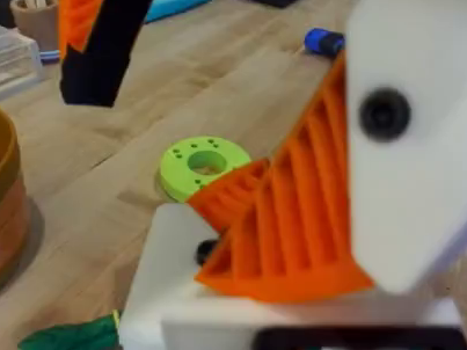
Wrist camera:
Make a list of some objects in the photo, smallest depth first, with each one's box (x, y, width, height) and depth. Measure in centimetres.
1. lime green ring: [160, 137, 90, 66], 38.5 cm
2. blue cylinder: [305, 28, 40, 30], 64.6 cm

